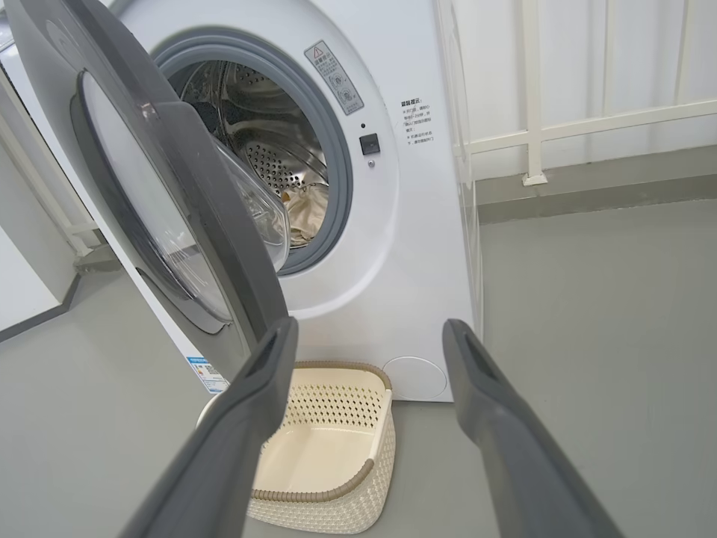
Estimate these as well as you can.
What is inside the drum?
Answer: A piece of beige cloth
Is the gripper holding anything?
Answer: No, it's empty
What depth would a depth sensor at the camera report for the spot at pixel column 524, row 116 (millimeters)? A rough figure will do. Leave out the unit.
Answer: 1031
Depth estimate for the basket at column 330, row 497, please. Use millimeters. A rough figure will do. Leave out the unit.
Answer: 381
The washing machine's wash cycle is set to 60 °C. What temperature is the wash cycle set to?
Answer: The wash cycle is set to 60 °C.
Distance of the white railing at column 628, row 116 from camera < 2000 millimeters? (yes/no)
Answer: Yes
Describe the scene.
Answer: A white front-loading washing machine stands on a grey floor with its round door open and some light fabric in its metal drum. A cream basket with a brown rim sits on the floor in front of it, between two grey gripper fingers. White railings run along the wall behind.
What's the distance from my viewpoint to the spot at pixel column 516, row 229 (millimeters)? A rough figure will do. Leave out the unit.
Answer: 1085
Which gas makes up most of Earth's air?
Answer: Nitrogen
